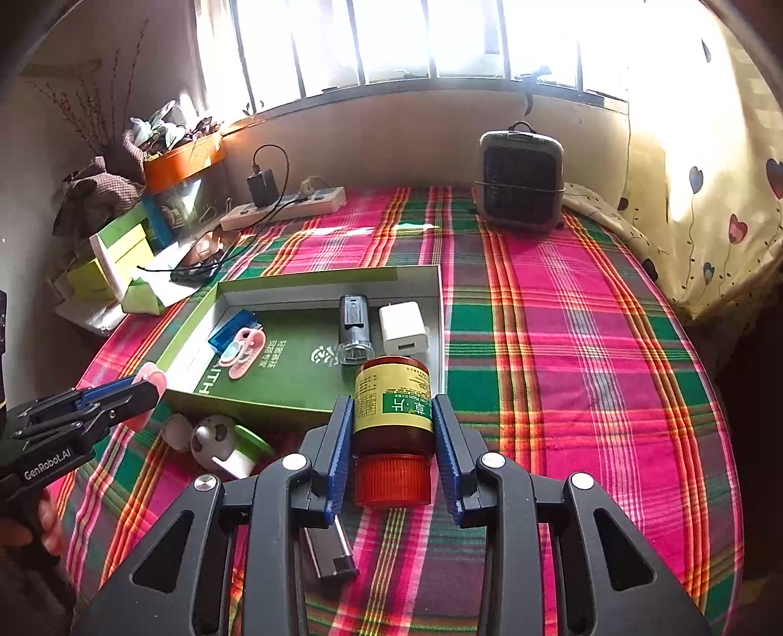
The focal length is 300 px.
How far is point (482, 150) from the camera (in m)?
0.320
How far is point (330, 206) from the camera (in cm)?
47.3
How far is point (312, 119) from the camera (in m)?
0.505
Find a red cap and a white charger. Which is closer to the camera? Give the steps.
Red cap: at (387, 480), depth ≈ 8.9 cm
White charger: at (403, 329), depth ≈ 22.0 cm
Compare the depths: 8.9 < 22.0
Answer: red cap
